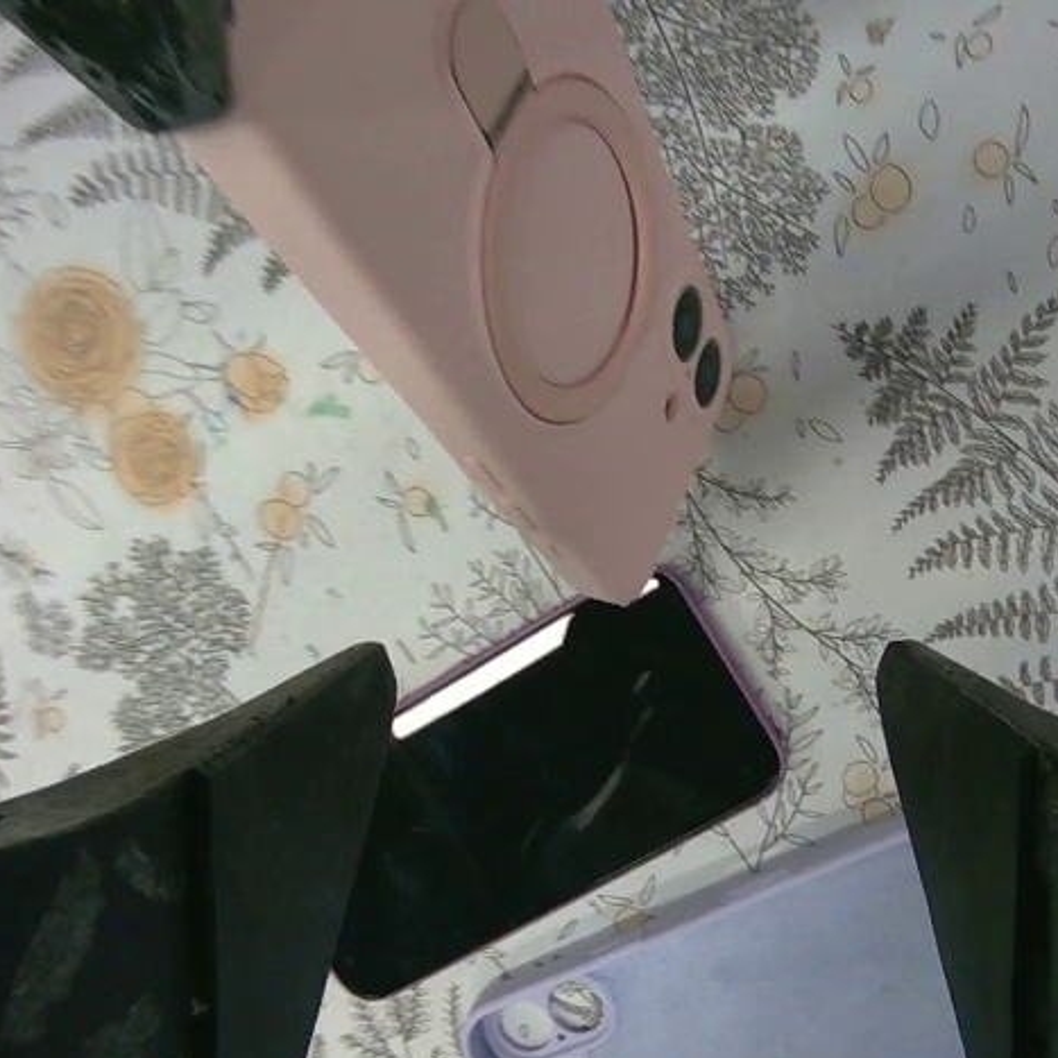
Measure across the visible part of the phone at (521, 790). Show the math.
Real size ≈ 6.9 cm
Edges: (459, 674), (578, 895)
Apparent size = sqrt((578 - 459)^2 + (895 - 674)^2) = 251 px
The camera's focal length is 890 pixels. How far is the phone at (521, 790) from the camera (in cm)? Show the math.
Depth = focal length * real size / apparent size = 890 * 6.9 / 251 = 24.5 cm
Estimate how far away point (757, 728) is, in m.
0.230
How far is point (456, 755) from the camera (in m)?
0.242
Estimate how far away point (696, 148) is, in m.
0.222
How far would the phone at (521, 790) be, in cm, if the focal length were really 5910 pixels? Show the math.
Depth = focal length * real size / apparent size = 5910 * 6.9 / 251 = 162.5 cm
